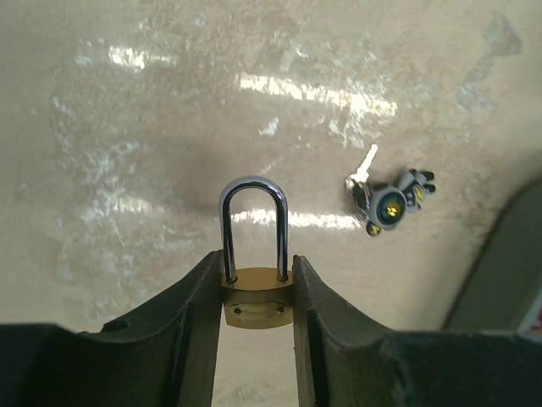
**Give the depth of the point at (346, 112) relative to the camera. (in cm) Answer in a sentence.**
It's roughly 19.3 centimetres from the lens.

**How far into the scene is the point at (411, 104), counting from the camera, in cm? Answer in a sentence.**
The camera is 20.2 centimetres from the point at (411, 104).

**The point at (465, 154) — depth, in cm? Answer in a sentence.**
I'd say 22.4 centimetres.

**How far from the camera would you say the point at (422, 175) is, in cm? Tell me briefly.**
Roughly 21.1 centimetres.

